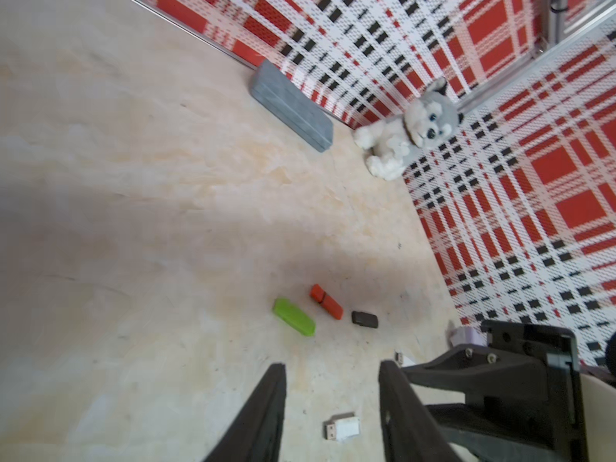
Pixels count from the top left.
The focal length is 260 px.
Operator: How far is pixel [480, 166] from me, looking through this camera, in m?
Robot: Pixel [480, 166] sits about 0.710 meters away.
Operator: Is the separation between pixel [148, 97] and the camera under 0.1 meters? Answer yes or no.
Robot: No
